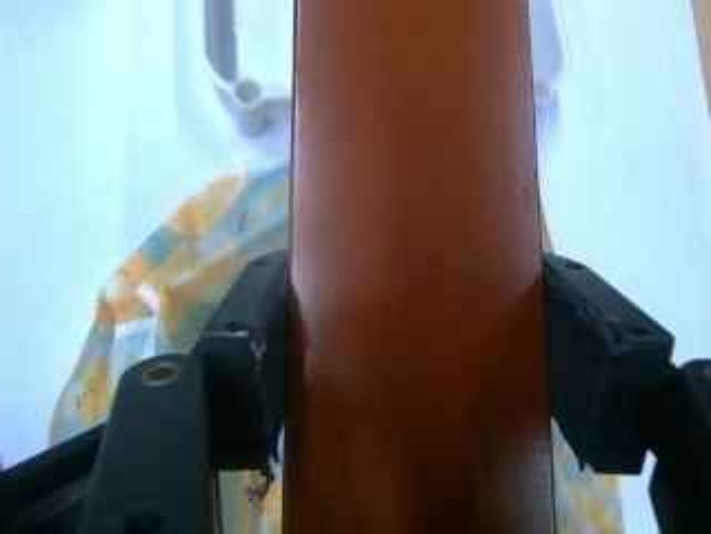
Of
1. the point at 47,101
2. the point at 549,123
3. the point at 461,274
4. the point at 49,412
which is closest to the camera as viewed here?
the point at 461,274

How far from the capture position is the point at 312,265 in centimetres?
8.3

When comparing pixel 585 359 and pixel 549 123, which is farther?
pixel 549 123

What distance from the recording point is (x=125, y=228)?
25.7 cm

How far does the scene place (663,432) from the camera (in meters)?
0.07

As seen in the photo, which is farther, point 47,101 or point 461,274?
point 47,101

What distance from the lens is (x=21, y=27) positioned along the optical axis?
0.870 ft

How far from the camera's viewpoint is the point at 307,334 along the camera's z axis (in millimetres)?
82

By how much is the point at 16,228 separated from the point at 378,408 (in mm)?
248

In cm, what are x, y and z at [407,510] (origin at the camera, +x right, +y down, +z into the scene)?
(0.8, 3.9, 7.7)

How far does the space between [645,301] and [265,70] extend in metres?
0.28

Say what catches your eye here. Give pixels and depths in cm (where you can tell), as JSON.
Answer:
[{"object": "brown box", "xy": [409, 277], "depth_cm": 8.2}, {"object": "bag", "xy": [161, 277]}]

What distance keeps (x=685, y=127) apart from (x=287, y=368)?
36.6cm

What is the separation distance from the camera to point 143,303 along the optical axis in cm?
23.7

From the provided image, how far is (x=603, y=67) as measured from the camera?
0.33 m

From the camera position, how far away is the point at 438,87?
0.09 meters

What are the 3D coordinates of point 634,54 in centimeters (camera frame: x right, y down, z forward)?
(19.7, -15.0, 33.5)
